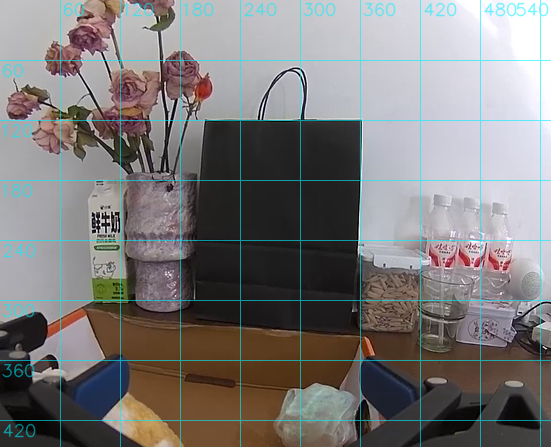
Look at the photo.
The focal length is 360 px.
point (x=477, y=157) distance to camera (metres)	0.596
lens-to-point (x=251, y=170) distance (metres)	0.558
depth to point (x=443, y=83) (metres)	0.594
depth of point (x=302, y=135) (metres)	0.542
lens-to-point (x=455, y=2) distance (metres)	0.569
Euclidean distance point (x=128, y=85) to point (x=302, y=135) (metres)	0.270
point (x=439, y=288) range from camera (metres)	0.504
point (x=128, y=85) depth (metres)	0.451
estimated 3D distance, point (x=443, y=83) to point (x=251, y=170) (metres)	0.411
